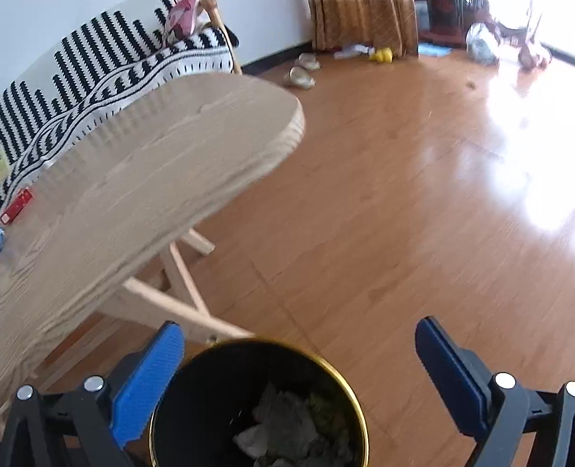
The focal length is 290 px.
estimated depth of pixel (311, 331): 21.7 in
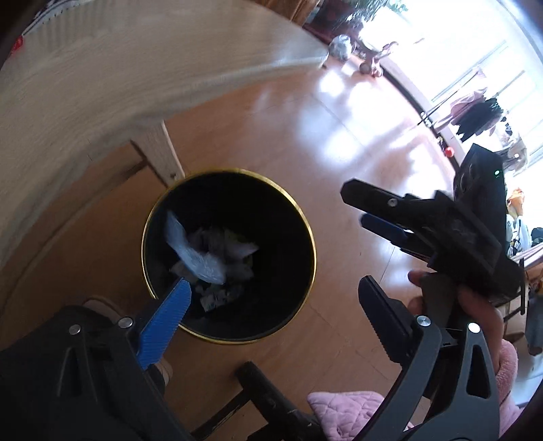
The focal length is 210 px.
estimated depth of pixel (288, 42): 5.8 in
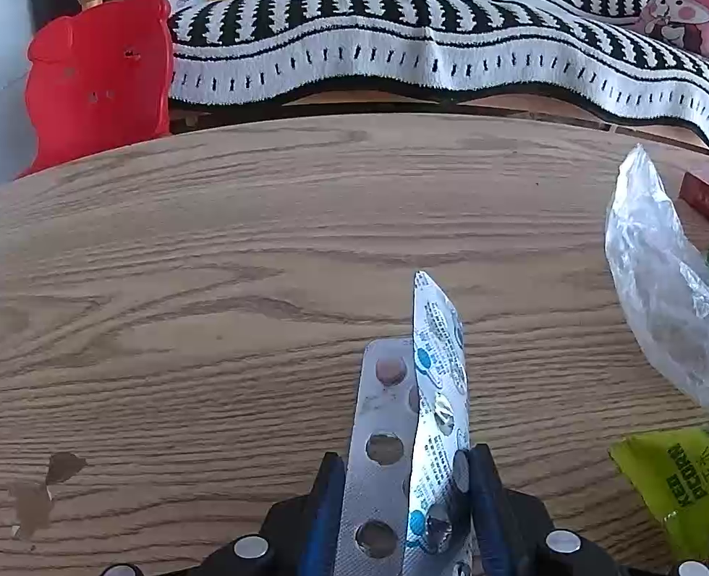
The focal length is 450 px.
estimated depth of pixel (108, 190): 11.0 in
